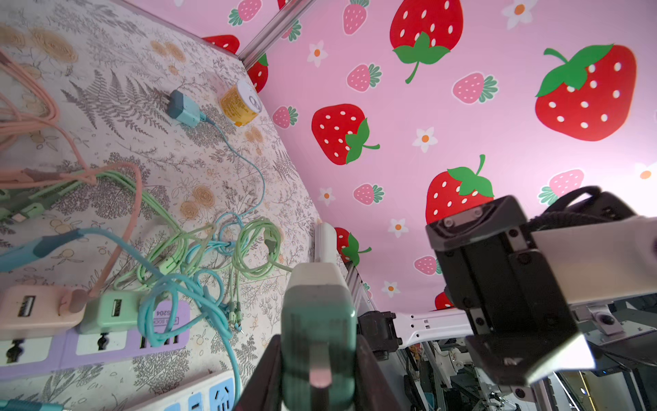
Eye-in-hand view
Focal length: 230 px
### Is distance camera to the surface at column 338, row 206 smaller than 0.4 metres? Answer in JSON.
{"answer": false}

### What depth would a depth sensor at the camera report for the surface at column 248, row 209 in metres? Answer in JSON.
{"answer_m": 0.476}

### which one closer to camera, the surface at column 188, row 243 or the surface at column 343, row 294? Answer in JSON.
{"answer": "surface at column 343, row 294"}

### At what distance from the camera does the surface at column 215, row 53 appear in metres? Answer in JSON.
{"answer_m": 0.593}

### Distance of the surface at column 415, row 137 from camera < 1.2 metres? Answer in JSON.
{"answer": true}

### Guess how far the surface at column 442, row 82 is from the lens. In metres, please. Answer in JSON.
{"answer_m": 0.595}

